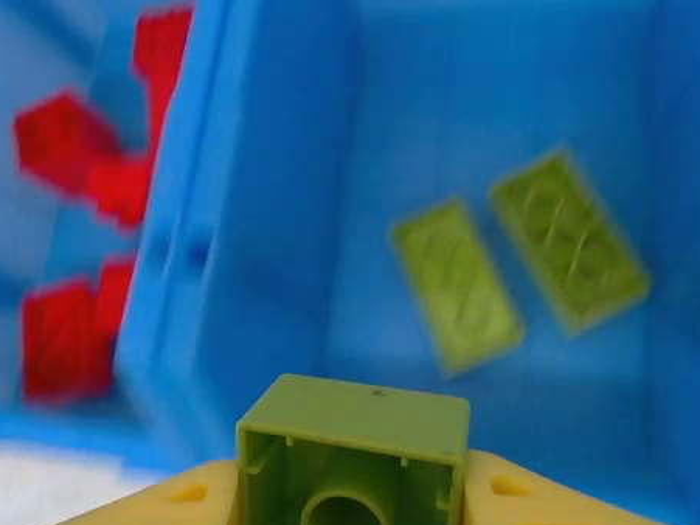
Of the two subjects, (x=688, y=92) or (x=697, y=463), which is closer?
(x=697, y=463)

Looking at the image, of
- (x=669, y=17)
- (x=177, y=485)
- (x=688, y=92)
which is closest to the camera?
(x=177, y=485)

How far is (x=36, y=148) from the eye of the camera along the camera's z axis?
0.900 ft

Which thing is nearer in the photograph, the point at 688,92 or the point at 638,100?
the point at 688,92

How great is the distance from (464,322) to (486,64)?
0.402 ft

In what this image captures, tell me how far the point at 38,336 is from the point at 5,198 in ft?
0.22

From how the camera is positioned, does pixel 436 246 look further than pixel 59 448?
Yes

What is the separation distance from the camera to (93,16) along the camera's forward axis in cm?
32.2

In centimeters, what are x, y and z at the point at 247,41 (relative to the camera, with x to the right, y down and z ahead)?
(-3.0, -6.5, 17.8)

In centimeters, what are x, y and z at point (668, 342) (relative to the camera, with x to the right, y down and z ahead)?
(10.8, 2.7, 20.8)

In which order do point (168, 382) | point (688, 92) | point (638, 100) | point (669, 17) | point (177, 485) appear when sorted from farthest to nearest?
1. point (638, 100)
2. point (669, 17)
3. point (688, 92)
4. point (168, 382)
5. point (177, 485)

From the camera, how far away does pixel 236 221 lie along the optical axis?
17.3 cm

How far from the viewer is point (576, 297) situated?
224 mm

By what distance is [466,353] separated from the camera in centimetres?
23.6

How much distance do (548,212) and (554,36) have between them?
0.10 meters

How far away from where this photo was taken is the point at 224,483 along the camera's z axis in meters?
0.08

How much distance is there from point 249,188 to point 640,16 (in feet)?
0.64

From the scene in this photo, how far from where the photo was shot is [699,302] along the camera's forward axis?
18.2 centimetres

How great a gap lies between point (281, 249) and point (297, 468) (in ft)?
0.40

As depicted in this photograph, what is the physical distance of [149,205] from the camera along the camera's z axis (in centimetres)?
16.9

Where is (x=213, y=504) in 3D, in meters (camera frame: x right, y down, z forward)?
(-0.017, 0.030, 0.075)

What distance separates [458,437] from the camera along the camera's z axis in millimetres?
83

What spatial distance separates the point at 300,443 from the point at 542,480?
34mm
